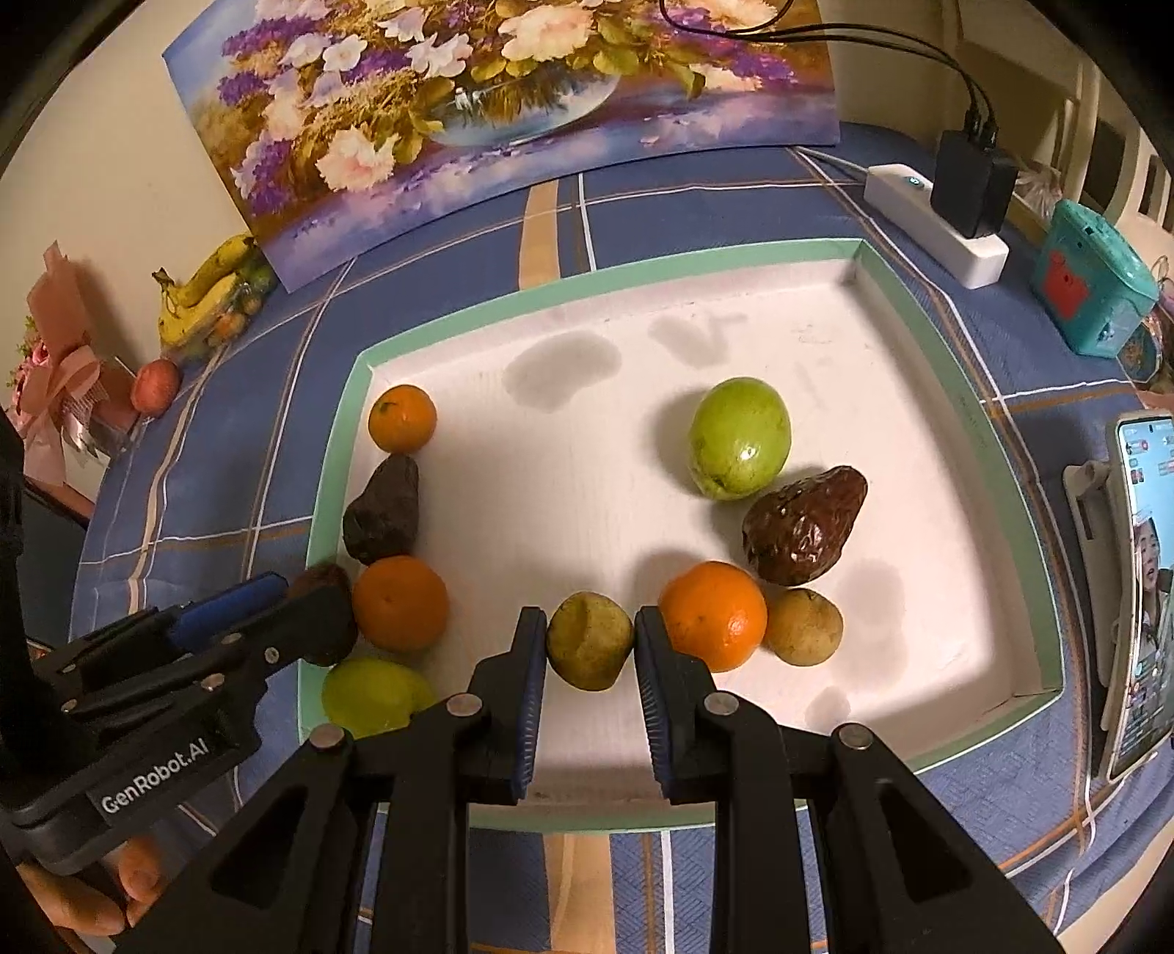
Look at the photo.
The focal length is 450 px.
**Question:** Imagine someone sliding the avocado over to the yellow-brown kiwi-like fruit at pixel 589,641. Right or left, in the image?
**Answer:** left

**Question:** Is the yellow-brown kiwi-like fruit at pixel 589,641 narrow enough for the fingers, given they open to 0.04 m?
**Answer:** yes

**Question:** Compared with the yellow-brown kiwi-like fruit at pixel 589,641, is the similar brown fruit at pixel 804,626 on the right or the left in the picture?
**Answer:** right

